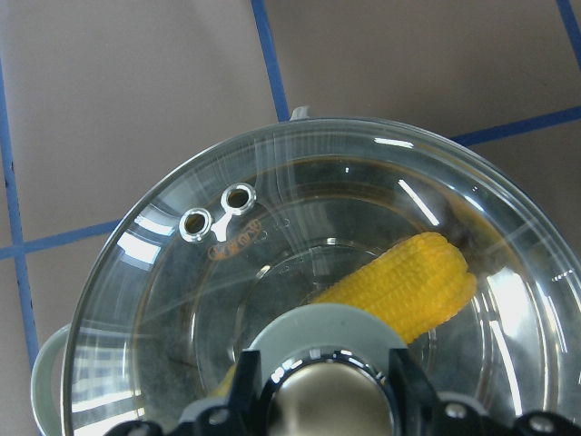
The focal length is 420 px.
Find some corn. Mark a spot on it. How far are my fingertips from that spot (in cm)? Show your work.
Where the fingertips would meet: at (324, 373), depth: about 16.0 cm
Corn: at (418, 283), depth: about 22.4 cm
Ahead = object depth - fingertip depth = 22.4 - 16.0 = 6.4 cm
Right of the fingertips: about 5.5 cm
Down from the fingertips: about -2.3 cm
Distance = sqrt(ahead^2 + right^2 + down^2) = sqrt(6.4^2 + 5.5^2 + (-2.3)^2) = 8.7 cm
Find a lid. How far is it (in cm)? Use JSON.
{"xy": [283, 208], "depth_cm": 24.3}
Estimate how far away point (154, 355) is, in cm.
22.5
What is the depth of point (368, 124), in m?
0.203
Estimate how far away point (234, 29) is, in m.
0.356
